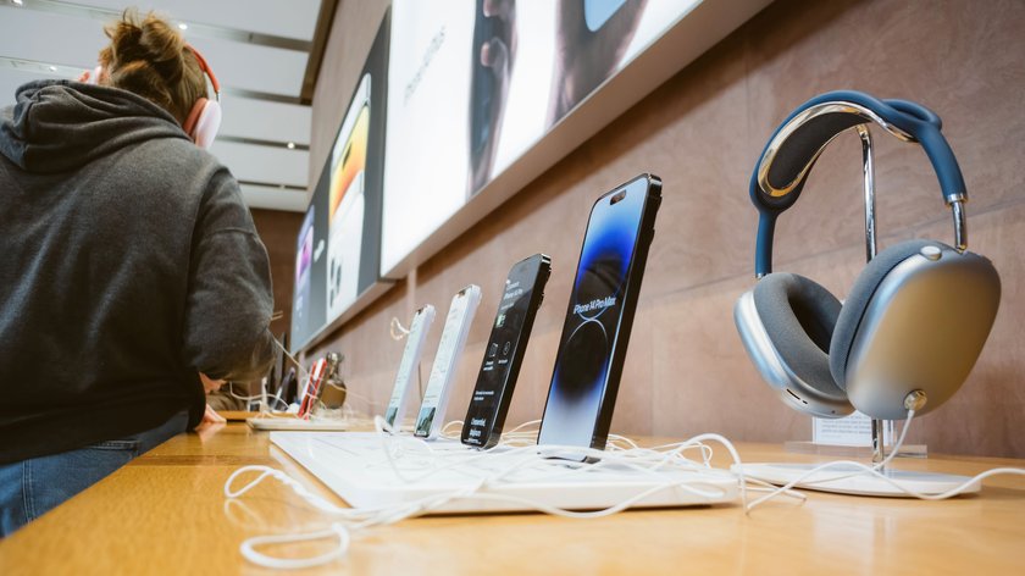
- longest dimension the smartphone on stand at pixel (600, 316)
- approx. 178 millimetres
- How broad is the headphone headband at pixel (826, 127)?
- approx. 128 millimetres
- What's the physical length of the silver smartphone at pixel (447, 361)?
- approx. 139 millimetres
